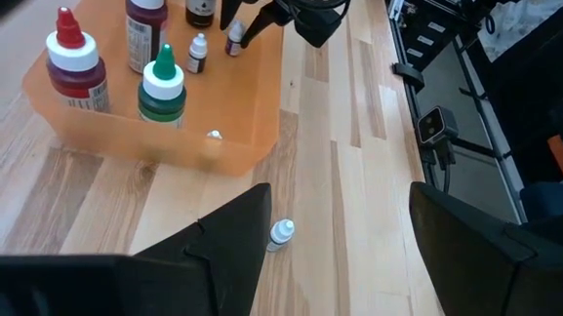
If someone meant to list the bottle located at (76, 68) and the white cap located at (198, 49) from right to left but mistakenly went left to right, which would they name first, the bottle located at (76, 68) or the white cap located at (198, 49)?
The bottle
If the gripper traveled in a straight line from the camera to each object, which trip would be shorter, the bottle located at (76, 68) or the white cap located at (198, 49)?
The bottle
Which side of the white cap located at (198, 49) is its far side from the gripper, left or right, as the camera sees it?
Left
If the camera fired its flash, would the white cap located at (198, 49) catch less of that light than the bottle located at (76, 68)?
Yes
